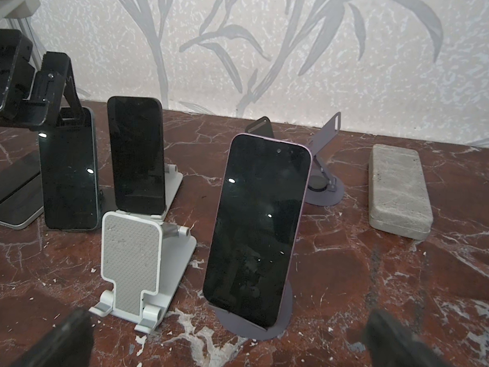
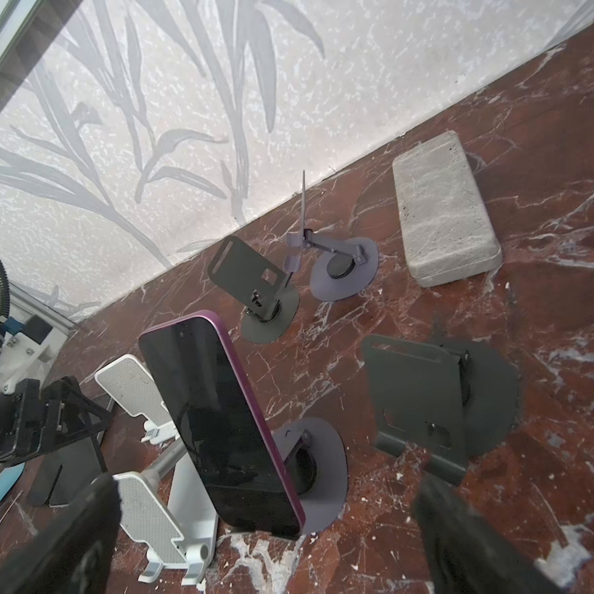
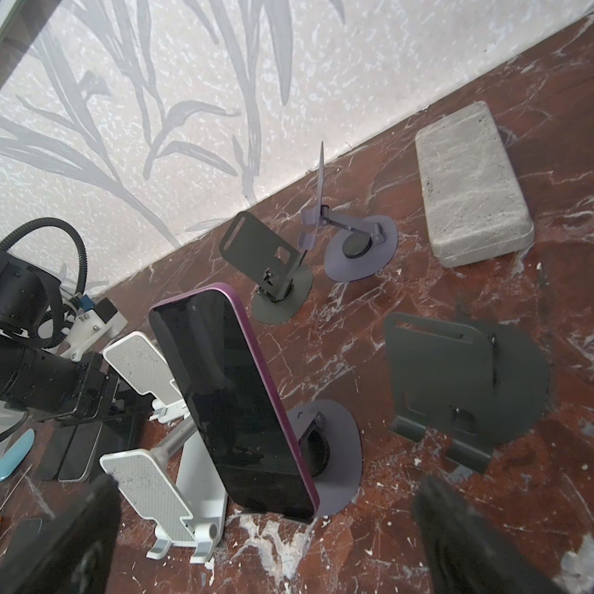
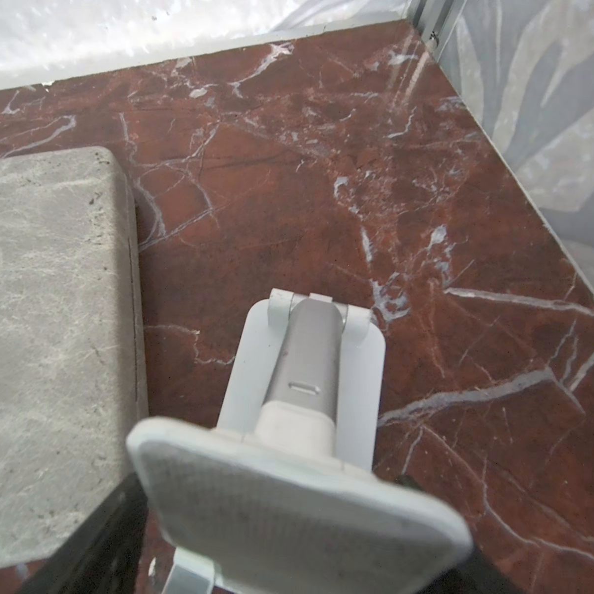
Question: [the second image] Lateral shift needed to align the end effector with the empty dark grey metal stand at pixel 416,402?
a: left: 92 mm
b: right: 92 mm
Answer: b

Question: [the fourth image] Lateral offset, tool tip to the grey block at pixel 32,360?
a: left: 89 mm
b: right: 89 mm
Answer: a

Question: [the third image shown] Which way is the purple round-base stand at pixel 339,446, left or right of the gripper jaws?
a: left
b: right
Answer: b

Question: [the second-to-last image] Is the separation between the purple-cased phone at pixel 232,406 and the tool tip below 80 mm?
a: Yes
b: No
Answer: b

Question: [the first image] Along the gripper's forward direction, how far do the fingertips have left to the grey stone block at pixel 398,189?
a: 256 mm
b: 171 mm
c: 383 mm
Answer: a

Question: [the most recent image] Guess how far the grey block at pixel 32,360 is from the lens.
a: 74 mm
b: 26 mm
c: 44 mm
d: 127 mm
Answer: d

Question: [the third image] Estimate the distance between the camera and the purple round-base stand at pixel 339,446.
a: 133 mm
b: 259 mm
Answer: b

